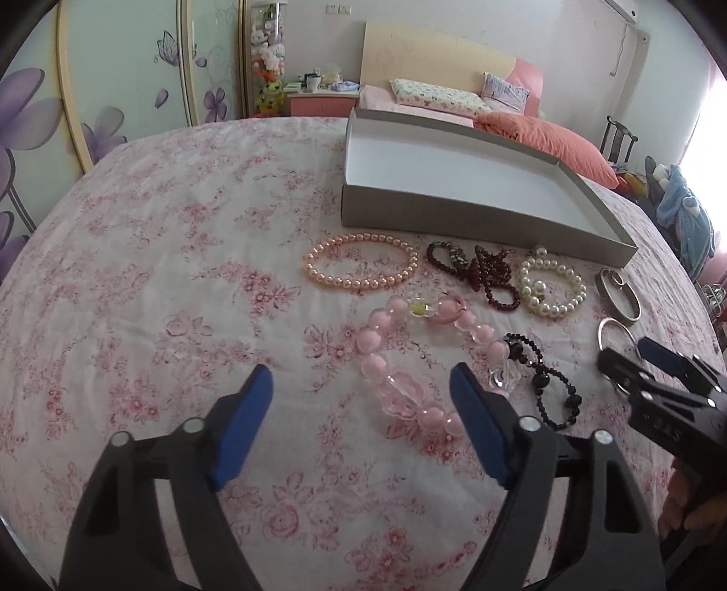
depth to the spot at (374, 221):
19 cm
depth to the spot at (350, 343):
14 cm
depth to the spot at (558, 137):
91 cm
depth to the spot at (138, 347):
12 cm
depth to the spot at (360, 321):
15 cm
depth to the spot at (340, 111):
157 cm
